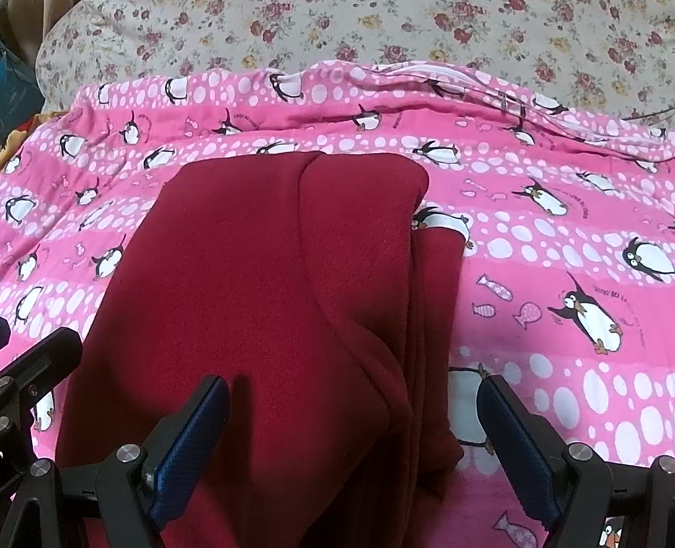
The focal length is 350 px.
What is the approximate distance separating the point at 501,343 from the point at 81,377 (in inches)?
8.96

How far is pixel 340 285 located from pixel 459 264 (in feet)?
0.345

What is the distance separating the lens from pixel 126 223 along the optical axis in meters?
0.312

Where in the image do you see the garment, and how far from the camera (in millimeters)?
(277,314), 134 millimeters

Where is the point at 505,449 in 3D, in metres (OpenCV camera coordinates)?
(0.048, 0.050, 0.082)

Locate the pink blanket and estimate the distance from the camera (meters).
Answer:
(627, 281), 0.192 meters

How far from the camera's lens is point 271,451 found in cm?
10.1

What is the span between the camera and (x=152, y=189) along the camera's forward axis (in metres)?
0.369

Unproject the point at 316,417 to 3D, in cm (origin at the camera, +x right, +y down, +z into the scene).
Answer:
(-0.7, 4.5, 10.3)

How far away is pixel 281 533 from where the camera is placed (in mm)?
85

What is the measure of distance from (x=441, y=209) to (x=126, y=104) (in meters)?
0.523

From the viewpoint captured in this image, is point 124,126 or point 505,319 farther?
point 124,126

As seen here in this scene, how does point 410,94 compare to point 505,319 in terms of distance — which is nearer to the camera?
point 505,319

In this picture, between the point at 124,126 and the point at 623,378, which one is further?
the point at 124,126

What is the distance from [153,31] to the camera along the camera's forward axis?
0.439 metres

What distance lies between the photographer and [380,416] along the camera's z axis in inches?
3.87

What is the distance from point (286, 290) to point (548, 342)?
5.72 inches

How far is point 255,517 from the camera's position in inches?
3.51

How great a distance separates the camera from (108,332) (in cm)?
15.4
